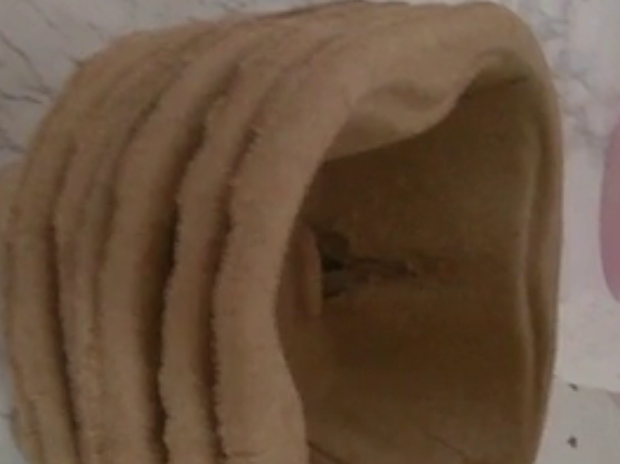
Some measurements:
[INFO] measured depth of pixel column 50, row 323: 5.1 inches
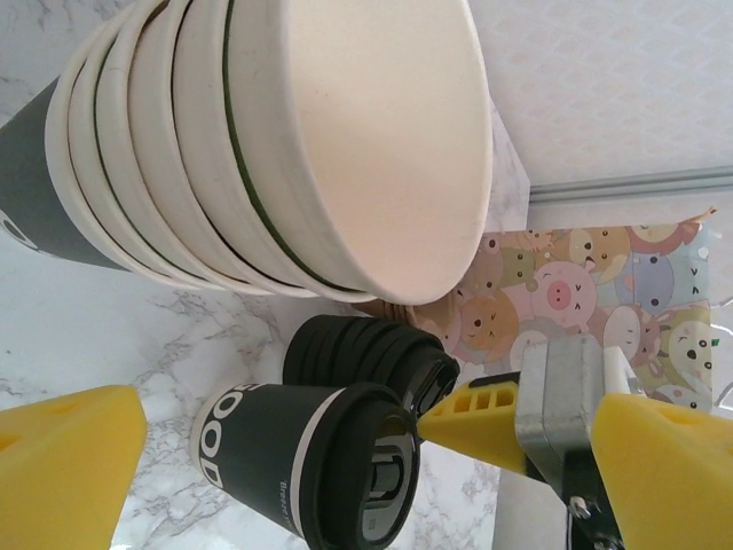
[INFO] measured depth of the takeout coffee @ column 269, row 453: 8.7 inches
